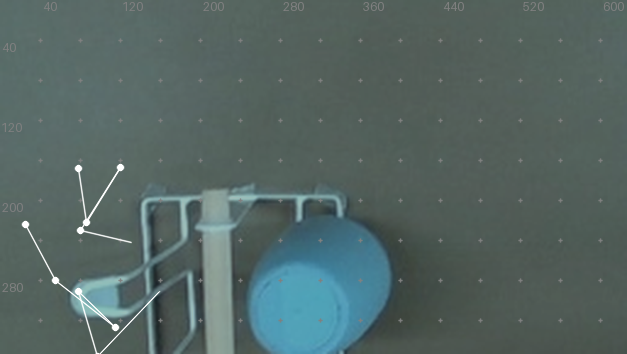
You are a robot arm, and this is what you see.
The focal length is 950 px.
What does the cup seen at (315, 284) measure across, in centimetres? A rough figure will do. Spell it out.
seven centimetres
